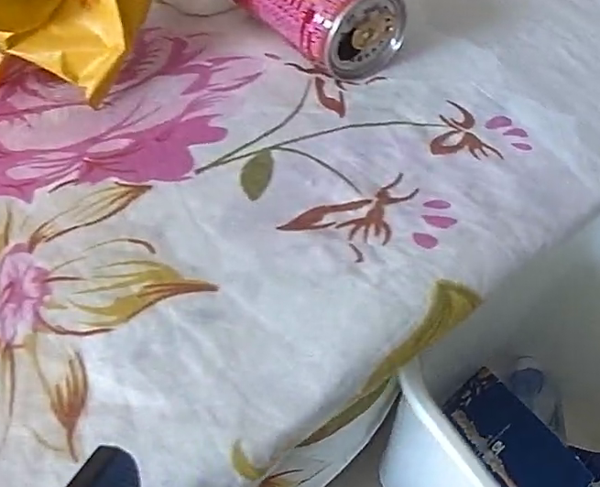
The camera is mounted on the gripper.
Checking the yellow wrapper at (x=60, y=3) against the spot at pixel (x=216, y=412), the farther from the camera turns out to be the yellow wrapper at (x=60, y=3).
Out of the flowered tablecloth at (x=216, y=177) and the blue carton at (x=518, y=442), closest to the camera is the flowered tablecloth.
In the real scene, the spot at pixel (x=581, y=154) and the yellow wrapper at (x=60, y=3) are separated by 10 inches, point to point.
